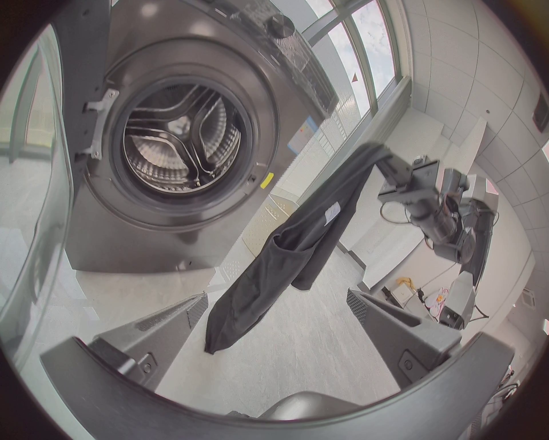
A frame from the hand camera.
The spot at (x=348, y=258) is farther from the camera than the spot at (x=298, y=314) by 147.5 cm.
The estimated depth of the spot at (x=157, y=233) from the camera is 34.3 cm.
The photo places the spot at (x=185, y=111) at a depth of 38.6 cm.
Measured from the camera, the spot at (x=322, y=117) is 37.7 cm away.
